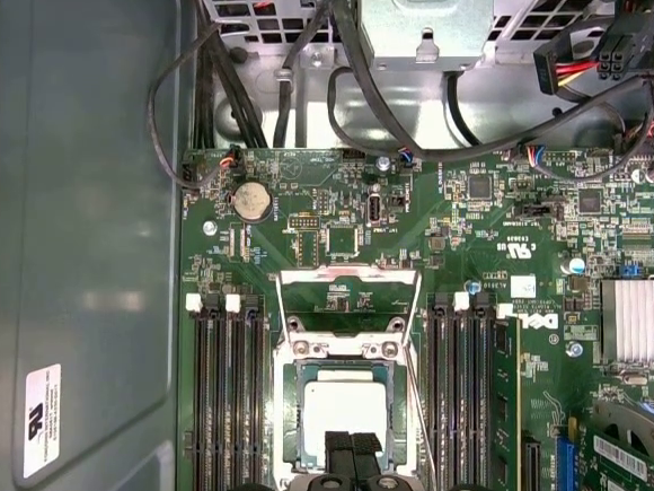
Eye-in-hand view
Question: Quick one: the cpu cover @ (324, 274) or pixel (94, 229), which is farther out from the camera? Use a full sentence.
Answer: Between pixel (94, 229) and the cpu cover @ (324, 274), the more distant from the lens is the cpu cover @ (324, 274).

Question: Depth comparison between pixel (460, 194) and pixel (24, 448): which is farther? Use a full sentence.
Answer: Seen from the camera, of pixel (460, 194) and pixel (24, 448) the further one is pixel (460, 194).

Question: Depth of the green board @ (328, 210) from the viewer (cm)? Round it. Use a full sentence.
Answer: The green board @ (328, 210) sits 24 cm from the camera.

